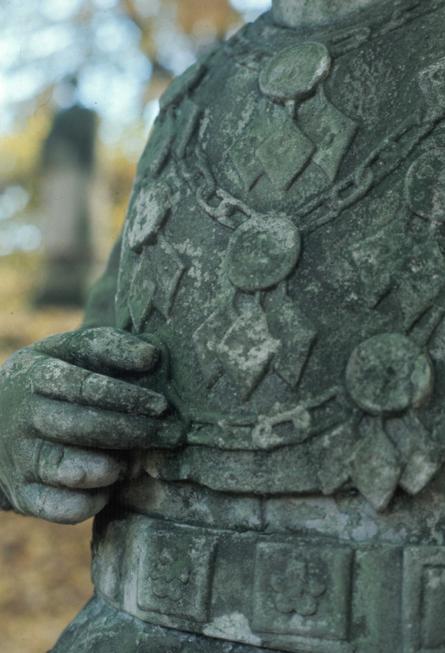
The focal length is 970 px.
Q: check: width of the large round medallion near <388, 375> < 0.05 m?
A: No
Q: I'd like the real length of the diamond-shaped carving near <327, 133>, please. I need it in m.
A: 0.088 m
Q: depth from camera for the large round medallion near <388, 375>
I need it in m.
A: 0.855 m
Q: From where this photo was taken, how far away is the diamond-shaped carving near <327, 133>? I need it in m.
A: 0.942 m
